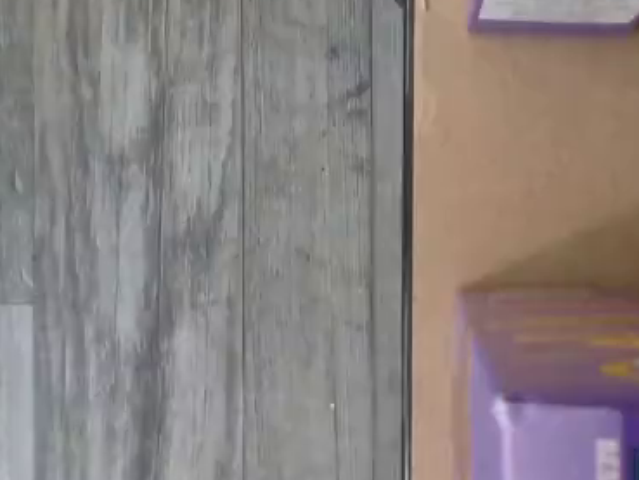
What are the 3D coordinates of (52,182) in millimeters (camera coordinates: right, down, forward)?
(-96, -21, 389)

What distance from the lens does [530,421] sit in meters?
0.115

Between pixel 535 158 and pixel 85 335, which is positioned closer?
pixel 535 158

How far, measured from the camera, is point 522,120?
0.306 m

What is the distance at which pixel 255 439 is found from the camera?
0.384 m

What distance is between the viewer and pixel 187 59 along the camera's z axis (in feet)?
1.260

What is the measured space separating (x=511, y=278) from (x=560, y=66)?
0.064 m

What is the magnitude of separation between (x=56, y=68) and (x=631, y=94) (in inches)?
8.13

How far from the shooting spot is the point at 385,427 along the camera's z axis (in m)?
0.381

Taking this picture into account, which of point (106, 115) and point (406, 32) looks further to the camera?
point (106, 115)

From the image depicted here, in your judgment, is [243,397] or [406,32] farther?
[243,397]

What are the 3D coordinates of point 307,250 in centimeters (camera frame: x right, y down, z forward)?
(-0.4, 0.4, 38.2)

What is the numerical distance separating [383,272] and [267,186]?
53 mm

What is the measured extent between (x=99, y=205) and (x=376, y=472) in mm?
140

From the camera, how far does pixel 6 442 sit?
392 millimetres

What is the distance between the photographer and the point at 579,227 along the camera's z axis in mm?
304

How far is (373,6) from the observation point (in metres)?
0.378

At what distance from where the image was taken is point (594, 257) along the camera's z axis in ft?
0.997

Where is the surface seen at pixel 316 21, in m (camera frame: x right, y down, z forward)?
(-0.001, -0.079, 0.380)

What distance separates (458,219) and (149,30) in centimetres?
14.6

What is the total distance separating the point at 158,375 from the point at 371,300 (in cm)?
8.2
